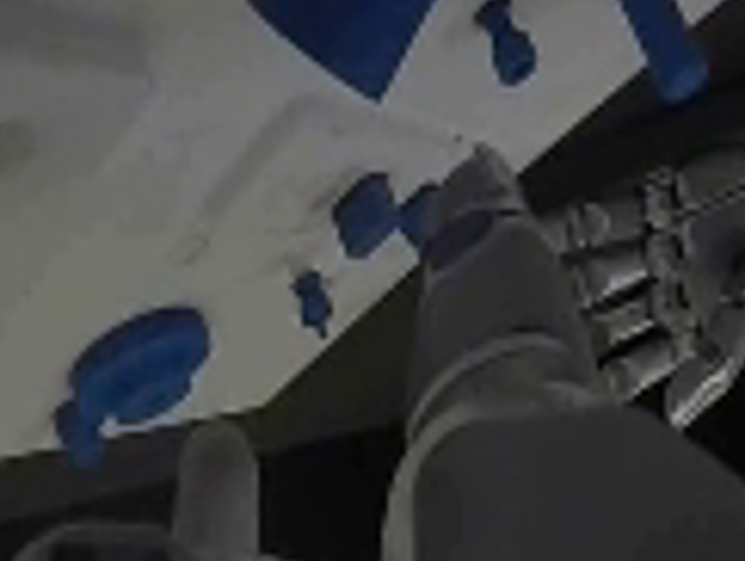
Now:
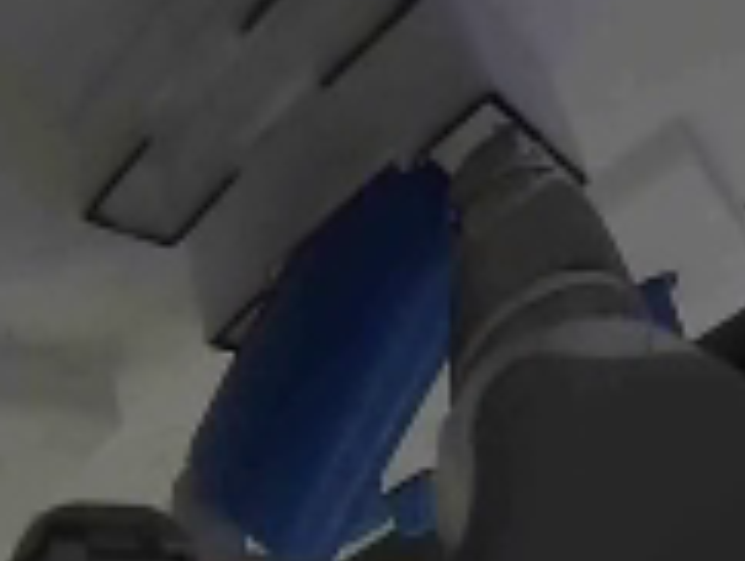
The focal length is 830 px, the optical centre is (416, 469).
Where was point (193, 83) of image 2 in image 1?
out of view
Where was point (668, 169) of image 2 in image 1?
out of view
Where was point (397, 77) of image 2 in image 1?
out of view
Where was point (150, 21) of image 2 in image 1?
out of view
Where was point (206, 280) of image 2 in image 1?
out of view
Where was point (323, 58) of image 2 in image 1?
out of view
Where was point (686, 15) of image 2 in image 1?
out of view
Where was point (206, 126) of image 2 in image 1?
out of view
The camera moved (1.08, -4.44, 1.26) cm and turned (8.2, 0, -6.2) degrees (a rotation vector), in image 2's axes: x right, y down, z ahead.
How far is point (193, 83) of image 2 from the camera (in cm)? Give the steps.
Match in image 1: out of view, so can't triangulate
Depth by eye ~ 10.5 cm
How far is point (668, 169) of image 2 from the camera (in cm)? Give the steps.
Match in image 1: out of view, so can't triangulate
Depth by eye ~ 19.0 cm
